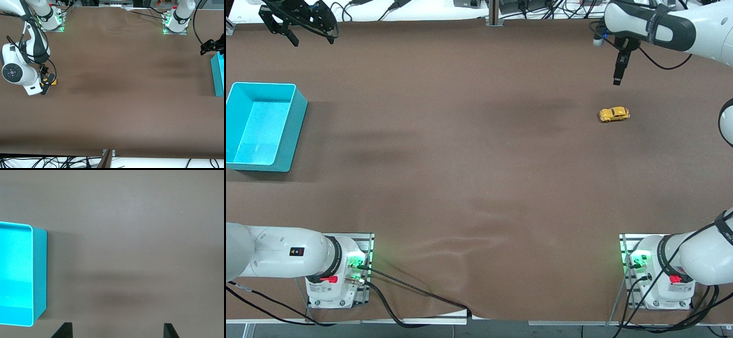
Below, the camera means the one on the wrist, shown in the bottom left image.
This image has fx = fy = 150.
**Estimate the distance from the fingertips to the open teal bin at (40,273). (in centimetres) No need to be exact. Don't use digits.**
Forty-four centimetres

